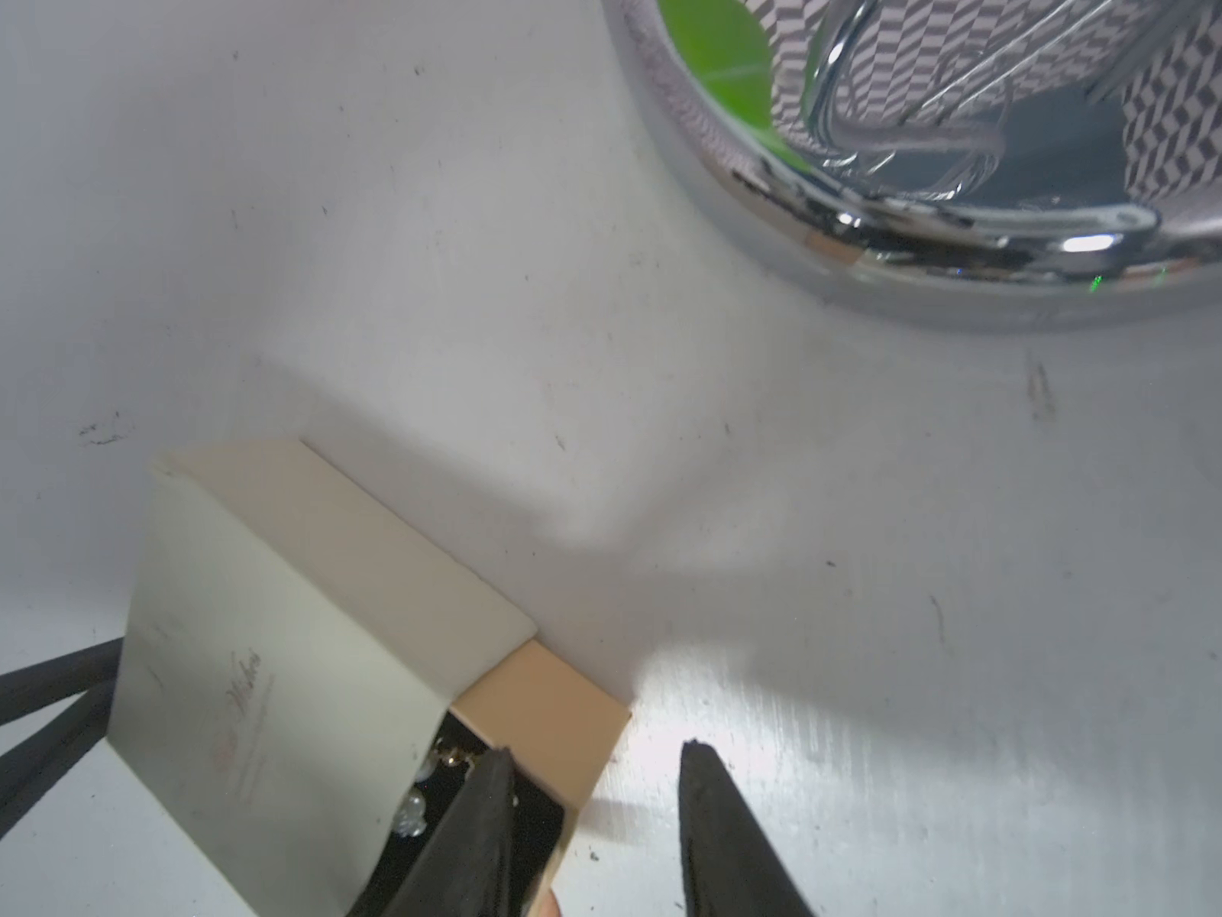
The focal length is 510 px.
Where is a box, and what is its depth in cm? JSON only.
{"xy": [308, 641], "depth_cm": 11.2}
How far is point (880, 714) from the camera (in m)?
0.099
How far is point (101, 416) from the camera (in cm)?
18.7
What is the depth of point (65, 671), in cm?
14.3
